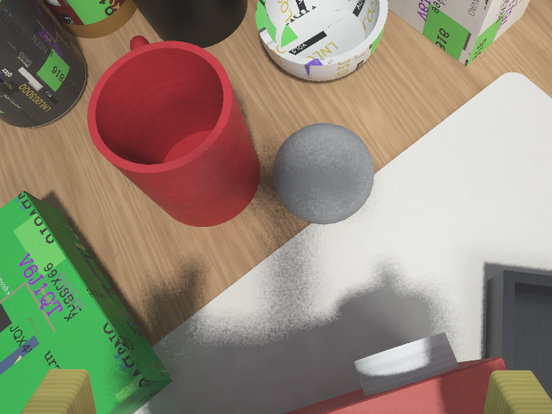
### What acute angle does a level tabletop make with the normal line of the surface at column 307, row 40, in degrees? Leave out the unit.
90

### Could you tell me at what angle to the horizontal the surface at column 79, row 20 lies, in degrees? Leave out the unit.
90

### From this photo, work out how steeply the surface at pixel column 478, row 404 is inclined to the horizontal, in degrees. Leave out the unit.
0

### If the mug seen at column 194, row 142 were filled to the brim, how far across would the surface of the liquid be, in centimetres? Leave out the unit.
6.4

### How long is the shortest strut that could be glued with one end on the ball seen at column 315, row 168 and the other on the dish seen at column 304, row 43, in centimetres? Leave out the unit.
4.0

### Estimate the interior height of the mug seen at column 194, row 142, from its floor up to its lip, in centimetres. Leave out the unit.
8.7

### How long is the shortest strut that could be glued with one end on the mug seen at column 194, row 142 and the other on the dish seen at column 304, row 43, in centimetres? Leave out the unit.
4.5

